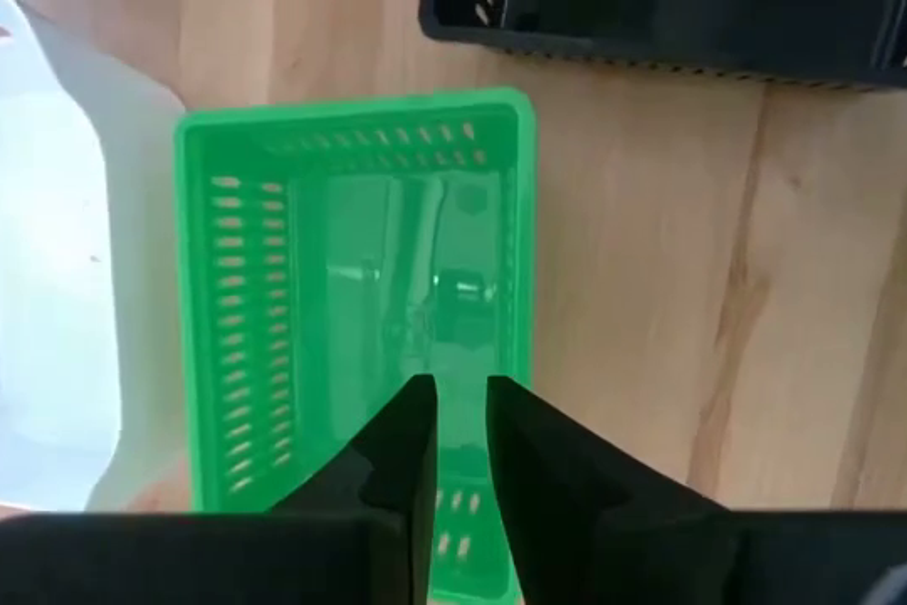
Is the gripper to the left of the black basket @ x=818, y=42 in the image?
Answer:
yes
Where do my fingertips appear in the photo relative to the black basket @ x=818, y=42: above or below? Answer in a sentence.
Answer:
In the photo, the fingertips are below the black basket @ x=818, y=42.
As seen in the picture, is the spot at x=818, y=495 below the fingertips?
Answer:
Yes.
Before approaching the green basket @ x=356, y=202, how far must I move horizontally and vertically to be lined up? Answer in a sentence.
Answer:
The sideways and vertical offset from the gripper's axis to the green basket @ x=356, y=202 is 1.3 inches left and 0.8 inches up.
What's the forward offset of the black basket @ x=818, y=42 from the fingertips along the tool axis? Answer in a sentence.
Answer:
In the gripper's forward direction, the gap from the tips to the black basket @ x=818, y=42 measures 3.9 inches.
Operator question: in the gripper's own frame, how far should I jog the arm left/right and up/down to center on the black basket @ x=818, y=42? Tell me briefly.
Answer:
You'd move 4.8 inches right and 3.0 inches up.
